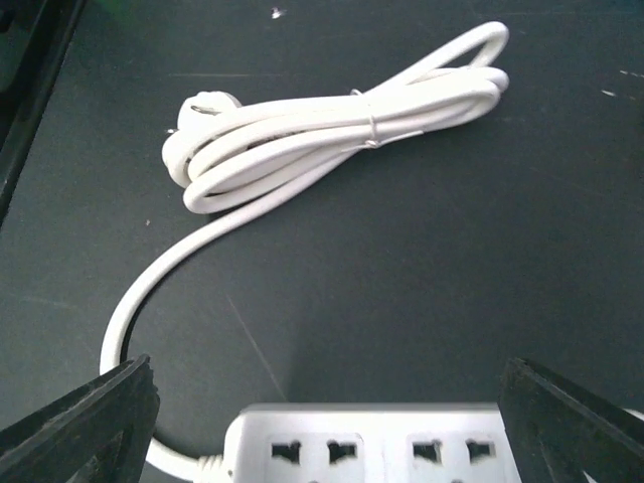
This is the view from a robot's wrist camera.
Question: Could you estimate how far the white power strip @ (278,443) is from the camera? Report lengths in centimetres.
Answer: 13.8 cm

Question: sideways offset the white power strip @ (278,443) vs gripper
Report lengths in centimetres.
Answer: left by 1.7 cm

Question: As viewed from the wrist camera, by how much is the white power strip @ (278,443) above or below the gripper's line? Report lengths in centimetres.
Answer: down by 5.2 cm

